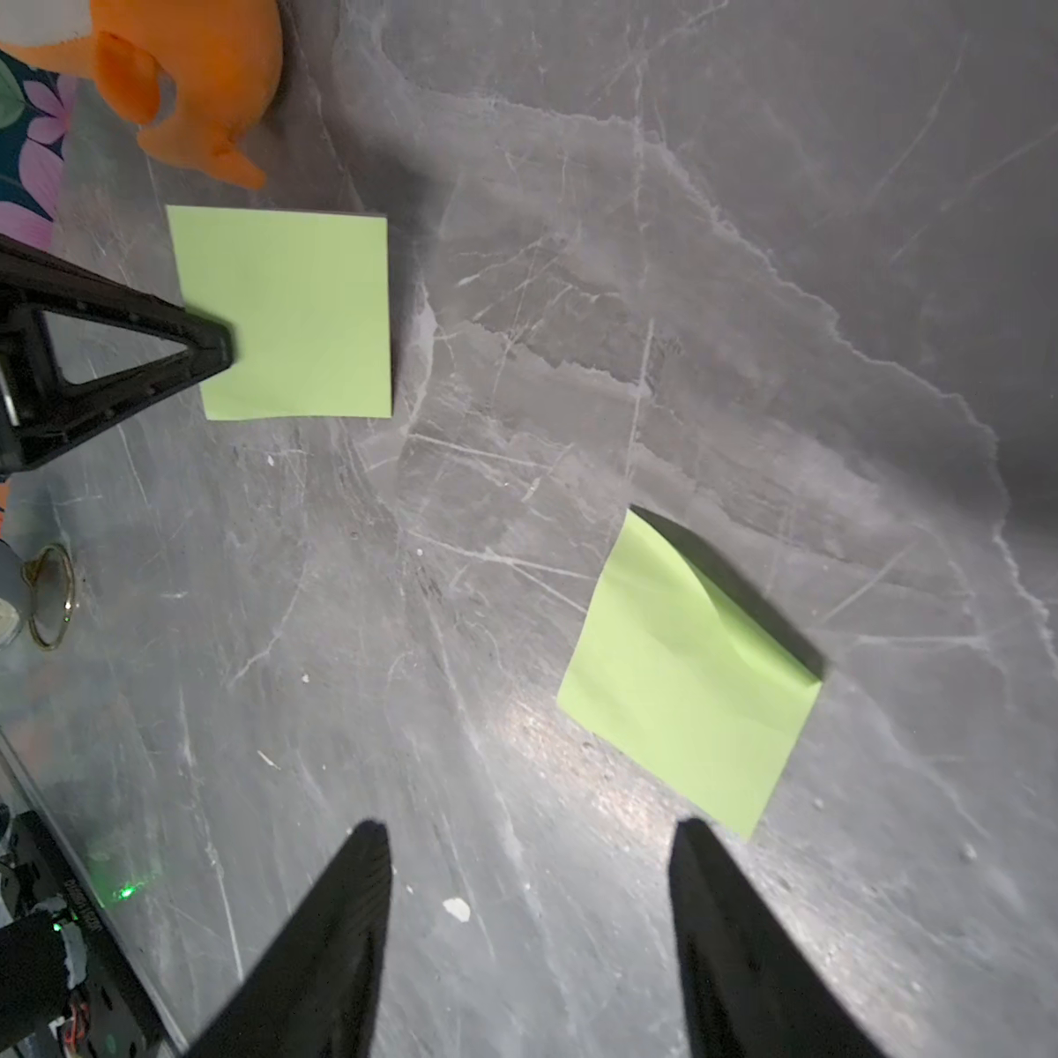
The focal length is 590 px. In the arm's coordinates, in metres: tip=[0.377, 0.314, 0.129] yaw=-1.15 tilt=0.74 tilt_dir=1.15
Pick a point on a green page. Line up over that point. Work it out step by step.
Green page: pixel (283, 273)
Where the gripper would land: (697, 705)
Error right in the image ≈ -0.138 m
Error up in the image ≈ 0.143 m
Image right, in the arm's axes = (cos(yaw), sin(yaw)) = (cos(-1.15), sin(-1.15)) = (0.408, -0.913)
Image up, in the arm's axes = (-sin(yaw), cos(yaw)) = (0.913, 0.408)
Move = error right * image right + error up * image up = -0.138 * (0.408, -0.913) + 0.143 * (0.913, 0.408) = (0.074, 0.184) m
New position = tip + move = (0.377, 0.314) + (0.074, 0.184) = (0.451, 0.498) m
Length of the move = sqrt(0.074^2 + 0.184^2) = 0.198 m
Lined up already (within 0.02 m)? 0.198 >= 0.02, so no
